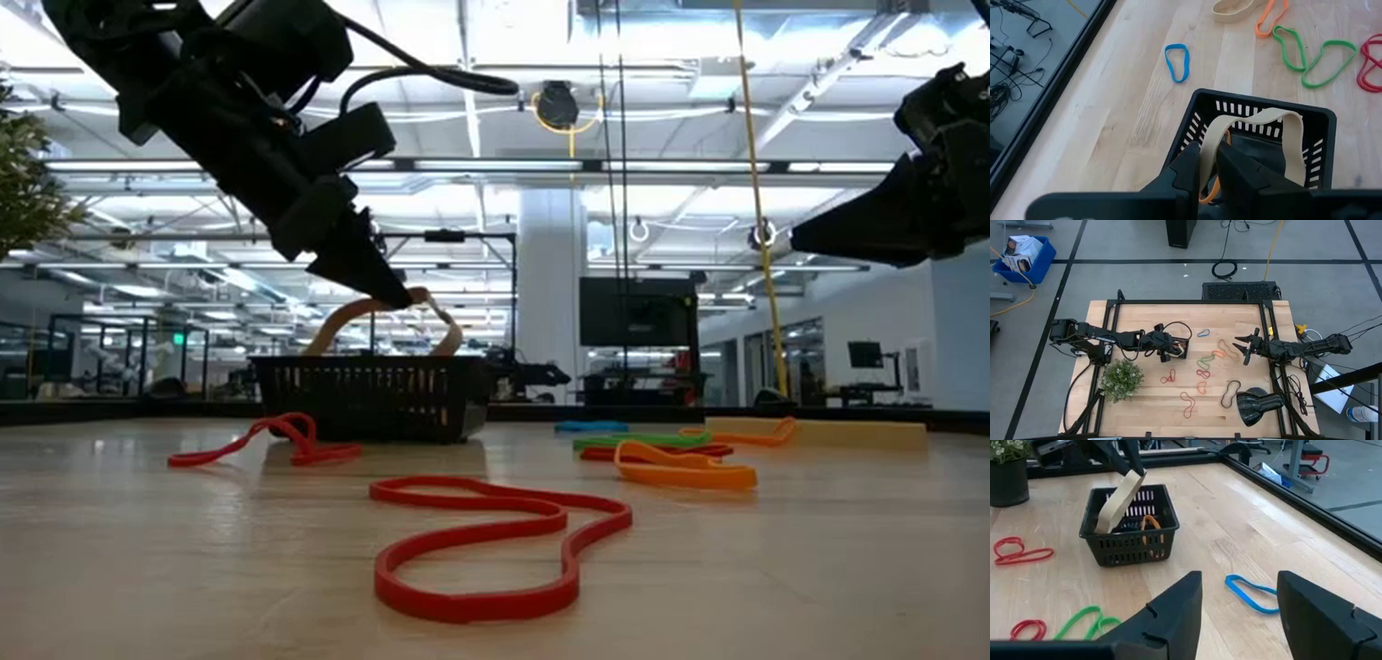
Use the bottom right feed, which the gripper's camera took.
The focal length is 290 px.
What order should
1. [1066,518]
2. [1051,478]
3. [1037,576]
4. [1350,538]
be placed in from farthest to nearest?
[1051,478] → [1066,518] → [1350,538] → [1037,576]

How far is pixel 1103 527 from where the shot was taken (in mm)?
350

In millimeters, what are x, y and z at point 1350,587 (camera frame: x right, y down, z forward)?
(195, 45, 329)

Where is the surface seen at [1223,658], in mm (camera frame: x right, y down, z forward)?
(33, 93, 252)

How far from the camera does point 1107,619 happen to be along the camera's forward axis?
0.295m

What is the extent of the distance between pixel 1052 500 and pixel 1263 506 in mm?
393

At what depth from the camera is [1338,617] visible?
0.067 m

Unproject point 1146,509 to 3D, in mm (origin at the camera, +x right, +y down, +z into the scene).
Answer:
(-62, -66, 465)

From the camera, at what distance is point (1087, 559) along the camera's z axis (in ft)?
1.260

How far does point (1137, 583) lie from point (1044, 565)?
127mm

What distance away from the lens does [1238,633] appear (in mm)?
275

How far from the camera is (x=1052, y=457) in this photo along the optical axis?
37.0 centimetres

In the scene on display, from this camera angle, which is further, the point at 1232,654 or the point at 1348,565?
the point at 1348,565

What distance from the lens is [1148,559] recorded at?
1.210 ft

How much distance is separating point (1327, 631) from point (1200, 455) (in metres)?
0.753

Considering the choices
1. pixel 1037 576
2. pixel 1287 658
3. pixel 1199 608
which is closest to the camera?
pixel 1199 608

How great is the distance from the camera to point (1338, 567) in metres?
0.365

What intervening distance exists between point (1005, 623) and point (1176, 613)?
28.2cm

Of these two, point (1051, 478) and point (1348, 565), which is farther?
point (1051, 478)

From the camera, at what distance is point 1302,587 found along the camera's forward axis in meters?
0.087

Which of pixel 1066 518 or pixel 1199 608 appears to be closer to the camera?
pixel 1199 608

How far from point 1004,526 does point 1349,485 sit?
133.91 inches

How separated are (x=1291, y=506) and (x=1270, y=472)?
223.2 centimetres
